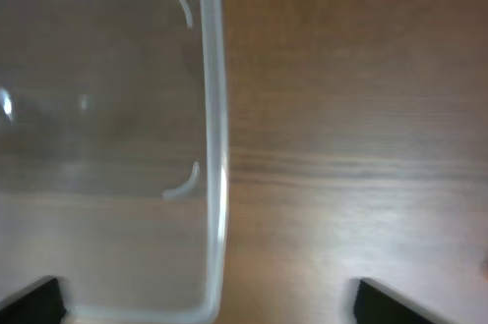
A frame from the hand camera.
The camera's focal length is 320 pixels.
Input: What move do the gripper fingers need, in their own frame, to reach the container seen at (60, 96)?
Output: Left 10.0 cm, then up 3.0 cm, then forward 14.9 cm.
